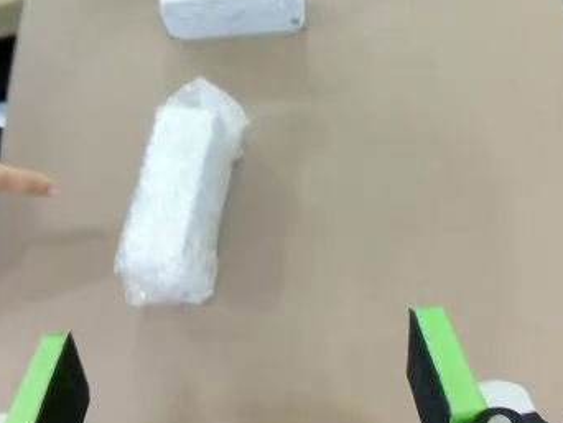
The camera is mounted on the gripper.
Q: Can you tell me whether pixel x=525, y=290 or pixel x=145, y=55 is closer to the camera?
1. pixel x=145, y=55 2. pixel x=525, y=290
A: 2. pixel x=525, y=290
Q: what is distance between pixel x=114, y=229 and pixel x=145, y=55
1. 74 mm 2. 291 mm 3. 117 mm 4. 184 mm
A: 4. 184 mm
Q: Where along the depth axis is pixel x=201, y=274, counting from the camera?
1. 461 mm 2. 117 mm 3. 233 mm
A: 1. 461 mm
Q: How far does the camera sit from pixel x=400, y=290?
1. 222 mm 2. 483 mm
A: 2. 483 mm
